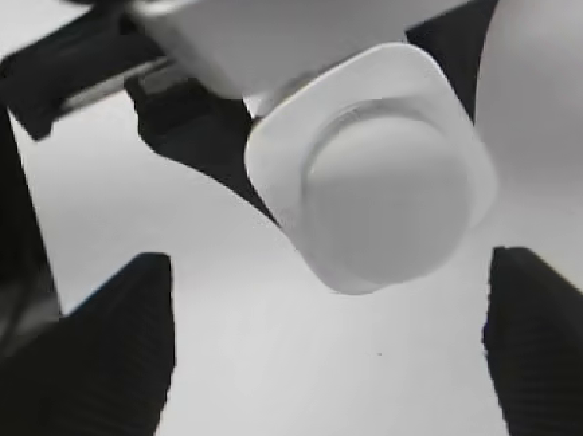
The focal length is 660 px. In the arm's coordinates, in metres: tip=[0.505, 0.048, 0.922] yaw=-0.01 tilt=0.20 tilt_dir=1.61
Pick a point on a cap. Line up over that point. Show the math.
Cap: at (386, 193)
Where the gripper would land: (333, 237)
Gap right in the image ≈ 0.013 m
Gap up in the image ≈ 0.010 m
Image right, in the arm's axes = (cos(yaw), sin(yaw)) = (cos(-0.01), sin(-0.01)) = (1.000, -0.010)
Image up, in the arm's axes = (-sin(yaw), cos(yaw)) = (0.010, 1.000)
Move = gap right × image right + gap up × image up = 0.013 × (1.000, -0.010) + 0.010 × (0.010, 1.000) = (0.013, 0.010) m
New position = tip + move = (0.505, 0.048) + (0.013, 0.010) = (0.518, 0.058) m
Length of the move = √(0.013² + 0.010²) = 0.016 m
Lined up already (within 0.02 m)? 0.016 < 0.02, so yes
